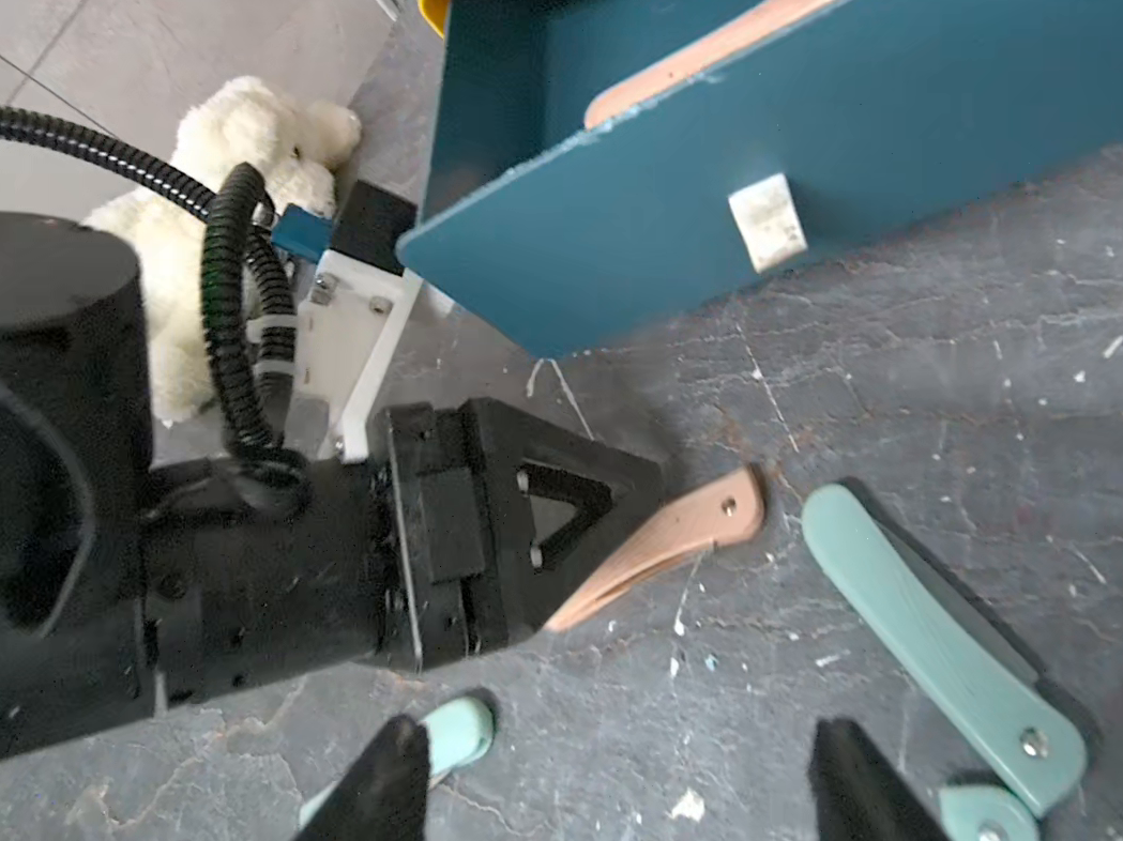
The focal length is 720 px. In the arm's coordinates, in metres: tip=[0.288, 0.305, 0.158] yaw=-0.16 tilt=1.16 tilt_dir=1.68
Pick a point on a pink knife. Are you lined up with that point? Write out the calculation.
Pink knife: pixel (684, 531)
Where the gripper would land if it went straight down: (908, 823)
Offset right in the image: about -0.060 m
Offset up in the image: about 0.087 m
Image right, in the arm's axes = (cos(yaw), sin(yaw)) = (cos(-0.16), sin(-0.16)) = (0.987, -0.159)
Image up, in the arm's axes = (-sin(yaw), cos(yaw)) = (0.159, 0.987)
Move = offset right * image right + offset up * image up = -0.060 * (0.987, -0.159) + 0.087 * (0.159, 0.987) = (-0.045, 0.095) m
Target = tip + move = (0.288, 0.305) + (-0.045, 0.095) = (0.243, 0.400) m
Distance to move = sqrt((-0.045)^2 + 0.095^2) = 0.105 m
Lined up (within 0.02 m)? 0.105 >= 0.02, so no
